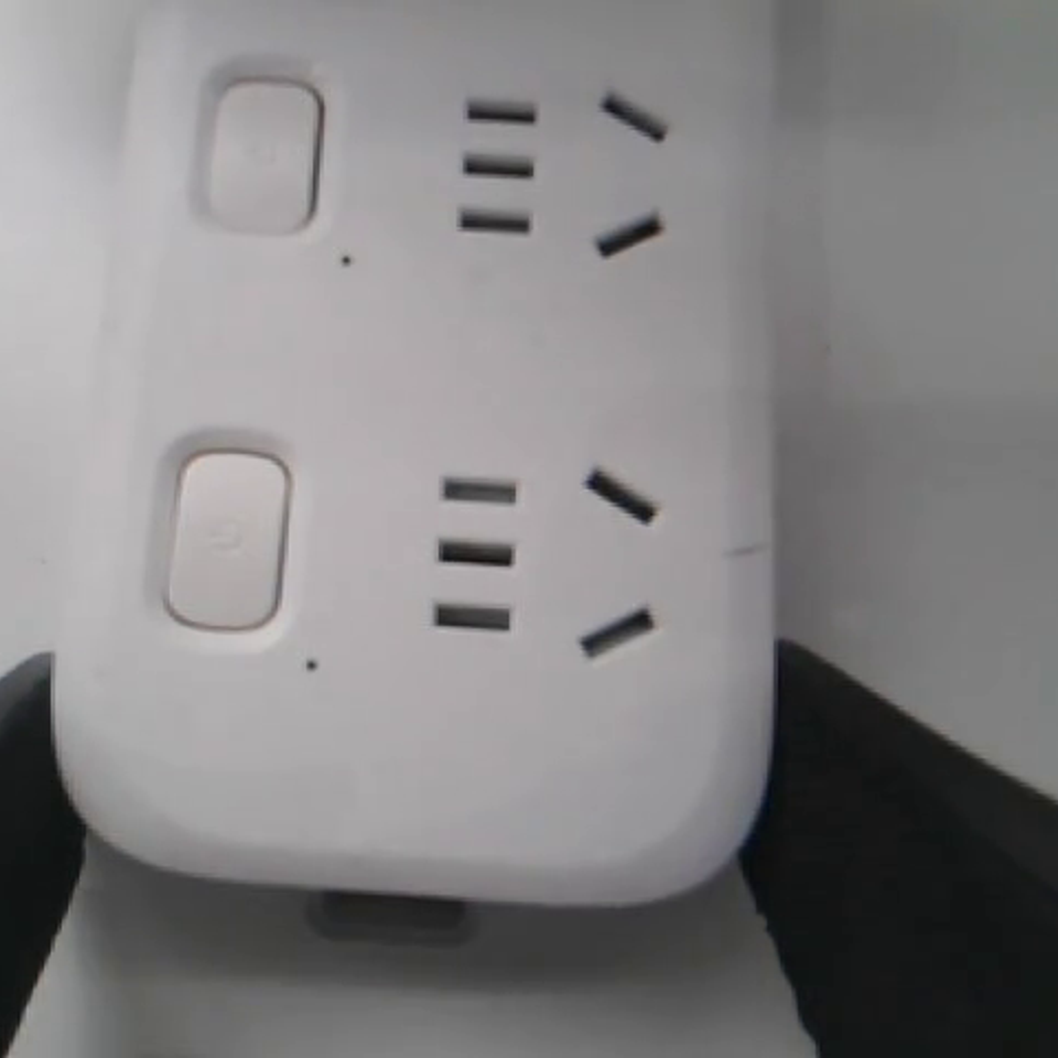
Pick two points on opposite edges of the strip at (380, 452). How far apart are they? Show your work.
True size ≈ 6.5 cm
Edges: (93, 452), (772, 452)
Size in pixels = 772 - 93 = 679 px
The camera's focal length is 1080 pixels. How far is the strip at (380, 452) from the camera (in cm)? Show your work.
Distance = focal length · true size / size in pixels = 1080 · 6.5 / 679 = 10.3 cm
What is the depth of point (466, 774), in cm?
9.8
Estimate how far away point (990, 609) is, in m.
0.14
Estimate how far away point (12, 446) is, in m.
0.14
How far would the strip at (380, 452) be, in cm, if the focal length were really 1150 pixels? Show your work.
Distance = focal length · true size / size in pixels = 1150 · 6.5 / 679 = 11.0 cm
